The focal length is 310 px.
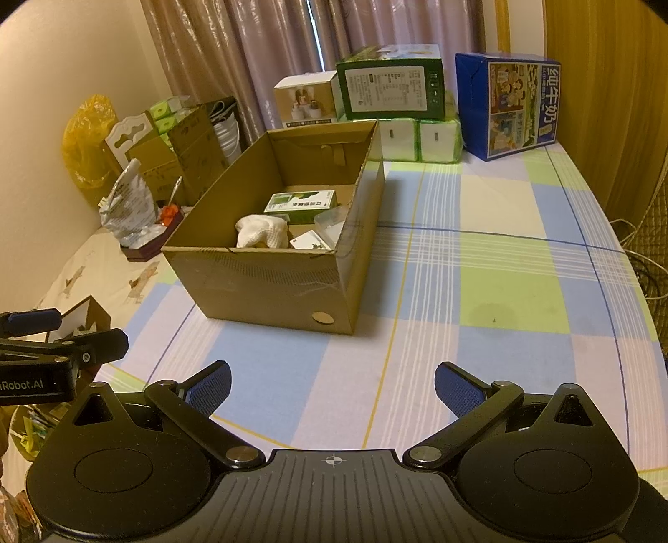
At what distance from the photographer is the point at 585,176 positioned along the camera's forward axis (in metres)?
0.66

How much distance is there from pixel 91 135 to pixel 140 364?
1.39 metres

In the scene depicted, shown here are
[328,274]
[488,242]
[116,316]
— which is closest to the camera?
[328,274]

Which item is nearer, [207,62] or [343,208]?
[343,208]

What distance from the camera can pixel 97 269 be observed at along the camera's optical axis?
111.9 cm

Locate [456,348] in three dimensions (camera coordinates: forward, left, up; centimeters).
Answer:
(32.5, -13.8, -6.5)

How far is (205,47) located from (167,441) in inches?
80.35

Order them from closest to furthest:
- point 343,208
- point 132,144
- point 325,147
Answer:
point 343,208 < point 325,147 < point 132,144

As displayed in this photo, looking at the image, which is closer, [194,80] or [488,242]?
[488,242]

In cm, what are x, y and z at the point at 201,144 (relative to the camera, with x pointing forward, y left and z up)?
(126.3, 61.3, 67.9)

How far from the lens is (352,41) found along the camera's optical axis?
1.19 m

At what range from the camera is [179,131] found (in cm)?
109.6

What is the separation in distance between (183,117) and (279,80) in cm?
58.4

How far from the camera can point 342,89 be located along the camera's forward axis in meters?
0.53

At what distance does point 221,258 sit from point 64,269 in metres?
1.61

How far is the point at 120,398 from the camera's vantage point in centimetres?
7.2

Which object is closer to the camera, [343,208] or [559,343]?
[559,343]

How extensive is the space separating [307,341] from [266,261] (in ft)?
0.39

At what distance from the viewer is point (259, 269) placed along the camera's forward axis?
1.004ft

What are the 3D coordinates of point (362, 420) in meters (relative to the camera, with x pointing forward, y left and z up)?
(0.292, -0.030, -0.130)

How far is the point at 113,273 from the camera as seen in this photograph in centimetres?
105.5

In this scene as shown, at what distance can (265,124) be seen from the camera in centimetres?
163.8

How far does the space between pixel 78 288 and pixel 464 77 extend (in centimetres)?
157.4
